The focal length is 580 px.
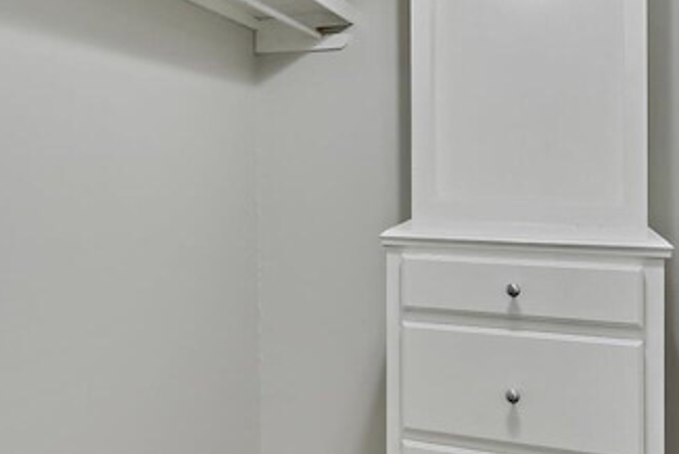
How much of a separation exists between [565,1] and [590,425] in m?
1.10

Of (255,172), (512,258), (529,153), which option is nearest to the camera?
(512,258)

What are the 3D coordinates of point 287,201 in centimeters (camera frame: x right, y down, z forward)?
(-18, -9, 197)

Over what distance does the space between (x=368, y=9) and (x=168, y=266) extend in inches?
40.0

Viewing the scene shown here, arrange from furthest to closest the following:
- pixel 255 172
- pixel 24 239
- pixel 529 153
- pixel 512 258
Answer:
pixel 255 172 > pixel 529 153 > pixel 512 258 > pixel 24 239

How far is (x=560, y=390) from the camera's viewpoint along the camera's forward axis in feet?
4.43

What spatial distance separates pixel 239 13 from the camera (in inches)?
68.5

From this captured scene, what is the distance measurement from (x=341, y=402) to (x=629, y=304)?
3.34 ft

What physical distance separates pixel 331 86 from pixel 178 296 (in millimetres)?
823

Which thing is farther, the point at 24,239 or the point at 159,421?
the point at 159,421

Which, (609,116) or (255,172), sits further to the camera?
(255,172)

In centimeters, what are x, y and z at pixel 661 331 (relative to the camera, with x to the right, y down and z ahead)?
(70, 22, 130)

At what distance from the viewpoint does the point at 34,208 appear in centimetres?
111

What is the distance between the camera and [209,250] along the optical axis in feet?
5.63

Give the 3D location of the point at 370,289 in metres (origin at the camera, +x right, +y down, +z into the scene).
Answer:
(0.10, 0.19, 1.91)

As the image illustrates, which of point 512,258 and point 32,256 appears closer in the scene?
point 32,256

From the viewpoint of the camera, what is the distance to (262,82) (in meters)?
1.95

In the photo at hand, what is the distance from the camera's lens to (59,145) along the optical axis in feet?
3.80

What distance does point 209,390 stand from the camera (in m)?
1.75

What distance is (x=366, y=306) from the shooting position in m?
1.92

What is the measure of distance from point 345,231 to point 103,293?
0.83m

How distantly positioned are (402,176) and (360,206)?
168 millimetres

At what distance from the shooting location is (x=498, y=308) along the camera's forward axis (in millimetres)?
1373
